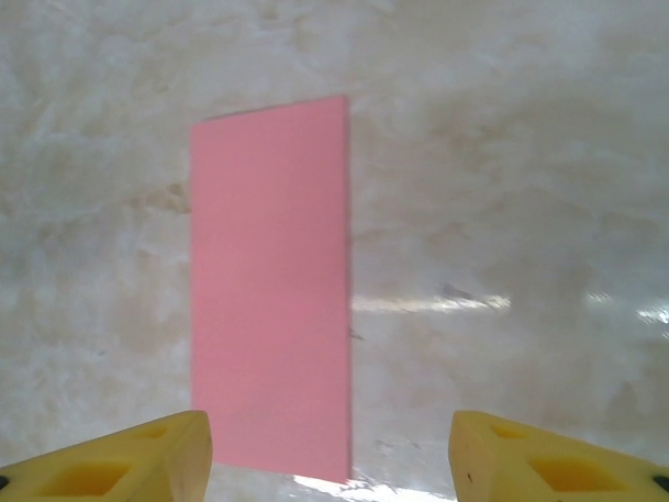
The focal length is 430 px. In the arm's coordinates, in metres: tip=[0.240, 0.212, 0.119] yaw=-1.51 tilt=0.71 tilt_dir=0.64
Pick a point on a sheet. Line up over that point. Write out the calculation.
Sheet: pixel (271, 286)
Going straight down, the gripper lands at: (434, 375)
Offset right in the image ≈ -0.085 m
Offset up in the image ≈ 0.043 m
Image right, in the arm's axes = (cos(yaw), sin(yaw)) = (cos(-1.51), sin(-1.51)) = (0.061, -0.998)
Image up, in the arm's axes = (-sin(yaw), cos(yaw)) = (0.998, 0.061)
Move = offset right × image right + offset up × image up = -0.085 × (0.061, -0.998) + 0.043 × (0.998, 0.061) = (0.038, 0.087) m
New position = tip + move = (0.240, 0.212) + (0.038, 0.087) = (0.278, 0.299) m
Length of the move = √(0.038² + 0.087²) = 0.095 m
Lined up before moving (within 0.02 m)? 0.095 ≥ 0.02, so no
